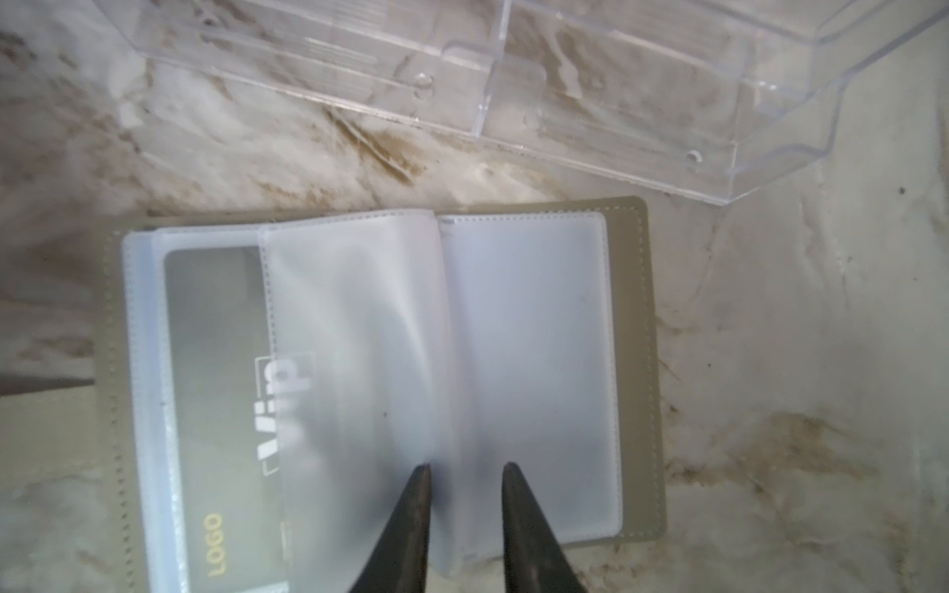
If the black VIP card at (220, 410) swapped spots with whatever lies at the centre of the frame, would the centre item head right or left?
left
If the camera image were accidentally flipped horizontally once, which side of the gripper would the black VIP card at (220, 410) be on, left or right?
right
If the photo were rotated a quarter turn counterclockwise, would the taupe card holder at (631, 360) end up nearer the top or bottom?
top
